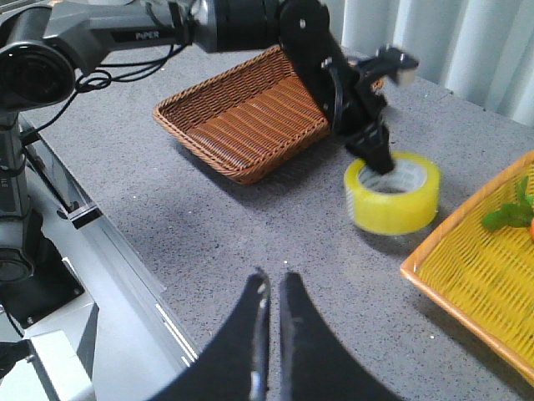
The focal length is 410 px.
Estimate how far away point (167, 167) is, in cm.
67.5
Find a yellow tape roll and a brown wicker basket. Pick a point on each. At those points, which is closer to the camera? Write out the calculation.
Yellow tape roll: pixel (394, 204), depth ≈ 48.1 cm
Brown wicker basket: pixel (253, 116), depth ≈ 73.9 cm
Comparison: 48.1 < 73.9
Closer: yellow tape roll
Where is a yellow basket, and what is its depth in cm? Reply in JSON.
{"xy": [476, 271], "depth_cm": 48.5}
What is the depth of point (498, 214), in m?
0.500
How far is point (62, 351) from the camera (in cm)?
30.2
